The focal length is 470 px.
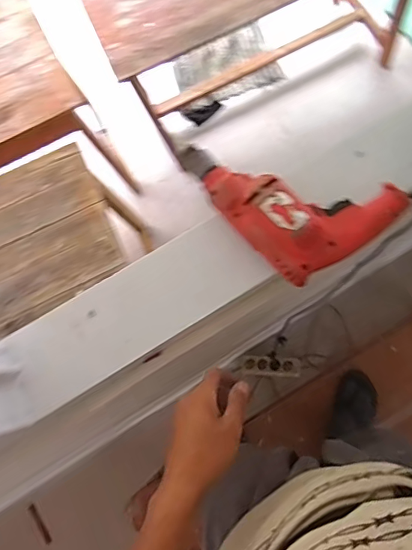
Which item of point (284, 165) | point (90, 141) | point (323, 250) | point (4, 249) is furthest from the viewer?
point (284, 165)

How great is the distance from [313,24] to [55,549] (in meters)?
2.152

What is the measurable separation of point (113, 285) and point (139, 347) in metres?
0.078

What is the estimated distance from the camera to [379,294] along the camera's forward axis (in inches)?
65.91

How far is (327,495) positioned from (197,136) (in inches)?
64.60

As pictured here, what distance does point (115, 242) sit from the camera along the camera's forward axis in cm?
114.9

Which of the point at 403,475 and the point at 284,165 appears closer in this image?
the point at 403,475

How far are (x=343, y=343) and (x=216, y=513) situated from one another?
1.227 meters

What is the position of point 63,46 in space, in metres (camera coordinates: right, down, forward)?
(-0.522, -0.841, 1.708)

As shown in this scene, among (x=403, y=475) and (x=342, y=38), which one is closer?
(x=403, y=475)

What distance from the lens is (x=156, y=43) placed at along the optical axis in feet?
3.974

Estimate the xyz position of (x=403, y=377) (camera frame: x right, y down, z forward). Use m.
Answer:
(0.550, 0.279, 1.321)

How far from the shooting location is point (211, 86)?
72.58 inches

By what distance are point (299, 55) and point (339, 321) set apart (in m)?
1.091

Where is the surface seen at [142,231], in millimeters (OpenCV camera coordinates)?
(-217, -161, 1690)

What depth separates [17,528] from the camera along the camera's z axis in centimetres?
171.2

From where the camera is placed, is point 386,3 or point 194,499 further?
point 386,3

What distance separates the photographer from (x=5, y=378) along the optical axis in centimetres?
56.5

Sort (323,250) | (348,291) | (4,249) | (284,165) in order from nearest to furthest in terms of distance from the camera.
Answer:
1. (323,250)
2. (4,249)
3. (348,291)
4. (284,165)

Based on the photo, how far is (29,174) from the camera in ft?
3.938

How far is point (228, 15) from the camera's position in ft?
4.031

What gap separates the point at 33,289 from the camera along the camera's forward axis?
115.6cm

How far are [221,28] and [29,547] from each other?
167.8 cm
